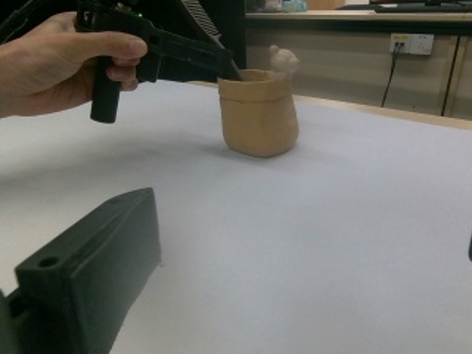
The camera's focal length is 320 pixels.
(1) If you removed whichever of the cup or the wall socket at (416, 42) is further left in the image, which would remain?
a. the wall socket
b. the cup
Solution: a
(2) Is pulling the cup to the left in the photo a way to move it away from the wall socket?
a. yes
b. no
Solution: a
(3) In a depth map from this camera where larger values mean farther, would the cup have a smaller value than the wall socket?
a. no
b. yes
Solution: b
